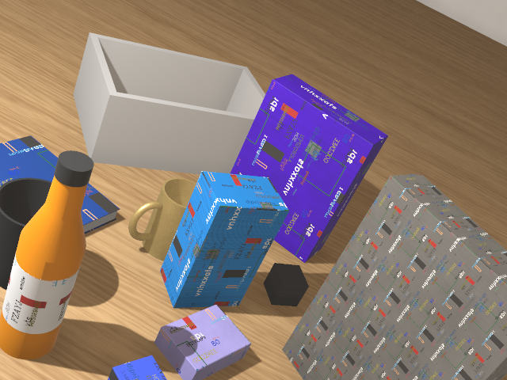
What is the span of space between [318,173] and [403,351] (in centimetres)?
32.0

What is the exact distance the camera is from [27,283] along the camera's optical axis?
1.846 feet

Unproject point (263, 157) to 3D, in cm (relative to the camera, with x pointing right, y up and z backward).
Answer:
(1.5, 4.9, -91.8)

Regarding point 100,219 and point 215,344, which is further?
point 100,219

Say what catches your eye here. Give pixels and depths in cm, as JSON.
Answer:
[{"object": "cube", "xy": [285, 284], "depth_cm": 81.2}, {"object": "box", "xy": [308, 159], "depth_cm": 88.0}]

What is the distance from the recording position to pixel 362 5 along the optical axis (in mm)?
2539

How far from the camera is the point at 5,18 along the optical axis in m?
1.202

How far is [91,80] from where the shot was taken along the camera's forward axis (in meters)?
0.969

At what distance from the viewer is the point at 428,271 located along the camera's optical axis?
0.597 metres

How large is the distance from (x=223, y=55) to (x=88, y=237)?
2.652 ft

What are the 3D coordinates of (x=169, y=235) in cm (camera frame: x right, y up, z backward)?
(-11.0, -5.9, -79.3)

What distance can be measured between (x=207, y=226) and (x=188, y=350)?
0.452ft

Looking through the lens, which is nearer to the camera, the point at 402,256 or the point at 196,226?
the point at 402,256

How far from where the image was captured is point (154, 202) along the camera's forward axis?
2.535ft

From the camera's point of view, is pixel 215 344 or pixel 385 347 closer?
pixel 385 347

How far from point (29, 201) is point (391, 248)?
15.86 inches

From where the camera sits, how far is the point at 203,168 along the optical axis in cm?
101.6

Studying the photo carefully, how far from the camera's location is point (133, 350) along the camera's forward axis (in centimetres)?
68.1
